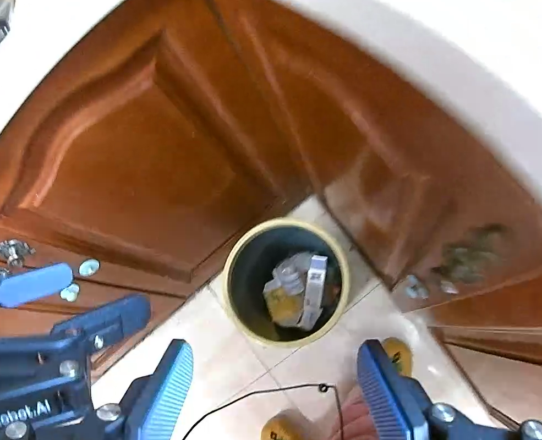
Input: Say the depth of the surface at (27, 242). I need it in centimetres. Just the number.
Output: 32.8
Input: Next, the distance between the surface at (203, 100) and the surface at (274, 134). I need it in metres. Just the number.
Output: 0.172
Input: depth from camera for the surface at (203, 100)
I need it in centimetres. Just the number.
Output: 37.5
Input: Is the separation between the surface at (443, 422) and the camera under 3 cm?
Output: No
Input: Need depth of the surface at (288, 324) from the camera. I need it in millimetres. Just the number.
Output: 725
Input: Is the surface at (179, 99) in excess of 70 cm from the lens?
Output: No
